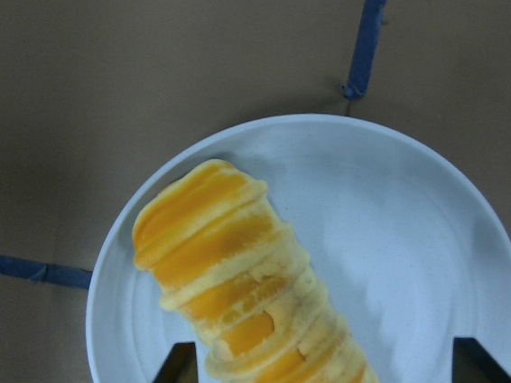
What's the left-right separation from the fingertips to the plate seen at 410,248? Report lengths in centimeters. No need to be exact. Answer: From here, 5 centimeters to the right.
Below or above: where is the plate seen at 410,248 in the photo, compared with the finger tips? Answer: In the photo, the plate seen at 410,248 is above the finger tips.
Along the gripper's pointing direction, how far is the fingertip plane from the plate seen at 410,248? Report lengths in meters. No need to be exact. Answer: I'd say 0.06 meters.
